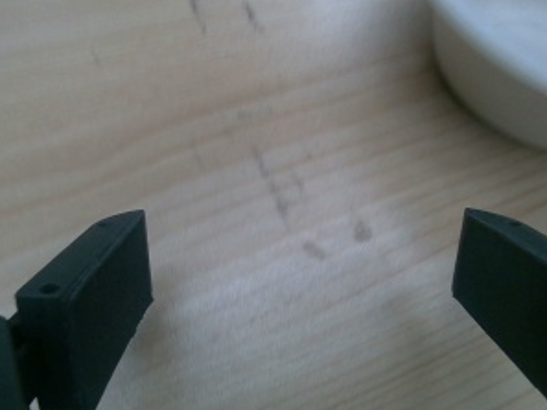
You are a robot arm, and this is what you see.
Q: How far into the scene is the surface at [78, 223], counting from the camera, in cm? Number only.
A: 12.6
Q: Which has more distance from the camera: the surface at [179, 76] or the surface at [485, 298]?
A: surface at [179, 76]
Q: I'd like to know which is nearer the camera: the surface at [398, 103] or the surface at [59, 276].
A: surface at [59, 276]
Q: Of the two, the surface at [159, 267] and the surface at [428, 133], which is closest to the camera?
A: surface at [159, 267]
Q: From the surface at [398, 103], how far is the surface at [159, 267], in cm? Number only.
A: 10.7
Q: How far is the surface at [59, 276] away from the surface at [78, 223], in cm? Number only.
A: 6.7
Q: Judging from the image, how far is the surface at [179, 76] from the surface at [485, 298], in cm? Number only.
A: 12.5
